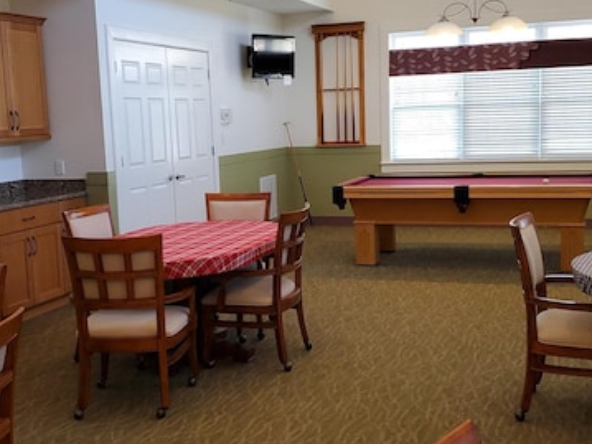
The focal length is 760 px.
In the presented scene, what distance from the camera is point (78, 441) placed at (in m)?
3.49

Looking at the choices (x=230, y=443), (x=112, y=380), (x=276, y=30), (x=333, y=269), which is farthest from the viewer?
(x=276, y=30)

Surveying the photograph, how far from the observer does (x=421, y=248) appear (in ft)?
26.2

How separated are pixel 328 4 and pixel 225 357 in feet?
20.8

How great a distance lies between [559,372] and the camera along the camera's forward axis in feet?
11.3

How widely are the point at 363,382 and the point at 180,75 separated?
14.6 ft

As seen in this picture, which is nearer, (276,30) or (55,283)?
(55,283)

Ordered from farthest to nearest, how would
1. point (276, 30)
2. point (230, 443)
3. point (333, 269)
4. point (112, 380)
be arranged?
point (276, 30) > point (333, 269) > point (112, 380) > point (230, 443)

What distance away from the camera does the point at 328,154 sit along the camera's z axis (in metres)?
10.1

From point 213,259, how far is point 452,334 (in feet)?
6.21

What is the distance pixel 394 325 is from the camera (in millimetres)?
5211

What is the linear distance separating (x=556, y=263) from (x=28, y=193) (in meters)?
4.67

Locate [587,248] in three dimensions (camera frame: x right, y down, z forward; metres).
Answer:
(2.97, 0.27, 7.72)

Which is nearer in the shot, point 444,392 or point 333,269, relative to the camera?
point 444,392

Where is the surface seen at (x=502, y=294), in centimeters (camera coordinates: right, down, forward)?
(162, 57, 597)

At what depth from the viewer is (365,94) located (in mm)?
9862

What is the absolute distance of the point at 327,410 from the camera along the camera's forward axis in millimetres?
3778

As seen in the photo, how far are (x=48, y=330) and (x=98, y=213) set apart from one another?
4.28ft

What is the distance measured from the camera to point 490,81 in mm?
9435

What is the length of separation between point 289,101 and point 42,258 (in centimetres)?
508

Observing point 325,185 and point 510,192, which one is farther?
point 325,185

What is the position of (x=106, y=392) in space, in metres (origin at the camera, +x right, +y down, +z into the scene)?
(-1.02, 0.92, 4.10)

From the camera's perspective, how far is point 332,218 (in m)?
10.1
